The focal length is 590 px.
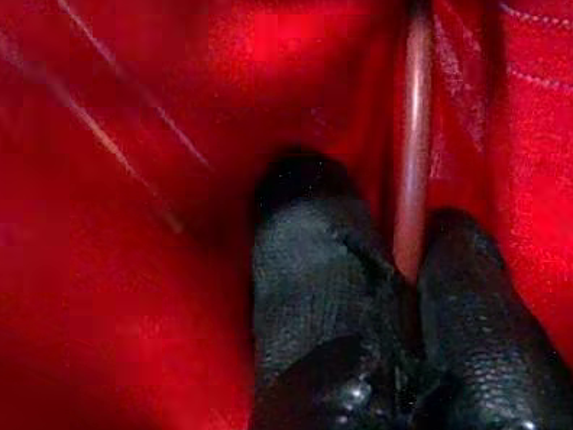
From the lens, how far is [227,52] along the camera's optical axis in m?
0.083

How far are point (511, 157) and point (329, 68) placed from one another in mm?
34

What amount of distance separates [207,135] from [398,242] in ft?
0.106

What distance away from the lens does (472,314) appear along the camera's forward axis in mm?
67

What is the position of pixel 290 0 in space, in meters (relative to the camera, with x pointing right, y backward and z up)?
(0.001, -0.086, 0.032)

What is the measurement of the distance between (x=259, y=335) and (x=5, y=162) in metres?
0.042

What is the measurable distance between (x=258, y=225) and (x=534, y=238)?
4.4 cm

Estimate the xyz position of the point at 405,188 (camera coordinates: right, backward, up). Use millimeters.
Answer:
(18, -83, 4)

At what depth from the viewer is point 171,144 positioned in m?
0.087

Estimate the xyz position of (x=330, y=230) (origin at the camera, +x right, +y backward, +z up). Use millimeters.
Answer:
(6, -77, -2)

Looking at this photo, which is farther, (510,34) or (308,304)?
(510,34)

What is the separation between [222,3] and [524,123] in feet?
0.172

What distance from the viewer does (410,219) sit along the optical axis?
0.082 m

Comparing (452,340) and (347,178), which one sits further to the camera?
(347,178)

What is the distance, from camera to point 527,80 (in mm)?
92

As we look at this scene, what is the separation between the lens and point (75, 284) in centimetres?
8.7

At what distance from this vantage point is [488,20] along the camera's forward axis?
9.8 centimetres

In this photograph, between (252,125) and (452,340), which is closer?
(452,340)

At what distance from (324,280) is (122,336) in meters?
0.036

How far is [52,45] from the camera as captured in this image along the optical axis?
0.080 metres

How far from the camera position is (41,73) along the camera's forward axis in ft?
0.265
